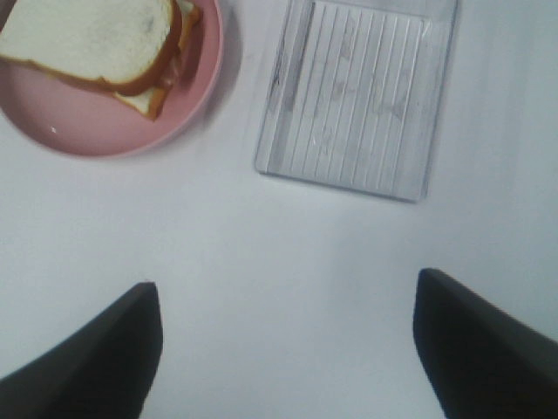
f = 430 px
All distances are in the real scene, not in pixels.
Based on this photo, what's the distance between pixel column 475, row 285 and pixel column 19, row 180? Best guess: 400 mm.
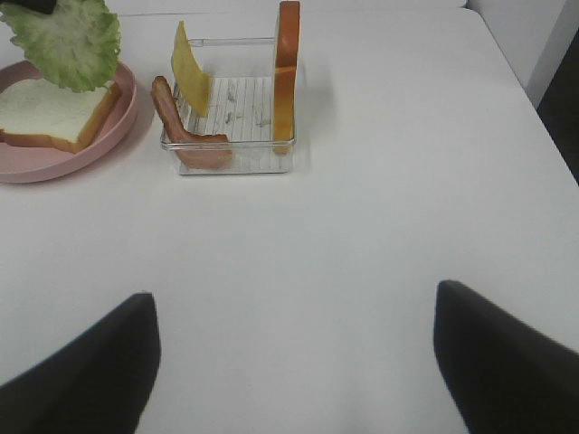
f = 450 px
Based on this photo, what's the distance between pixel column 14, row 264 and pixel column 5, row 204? Best guess: 79 mm.
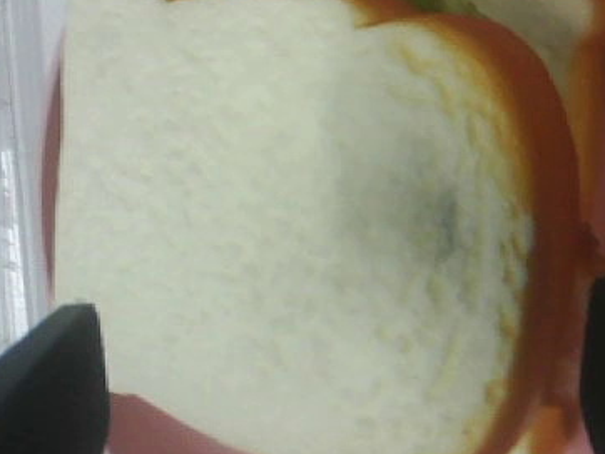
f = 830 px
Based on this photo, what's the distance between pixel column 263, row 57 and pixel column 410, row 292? Best guess: 56 mm.
